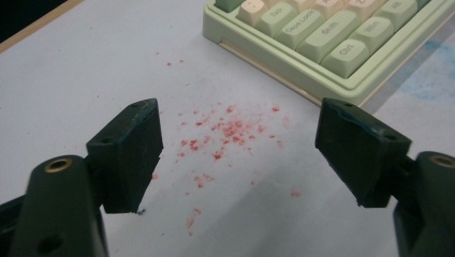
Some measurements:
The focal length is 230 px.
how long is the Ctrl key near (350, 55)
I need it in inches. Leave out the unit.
1

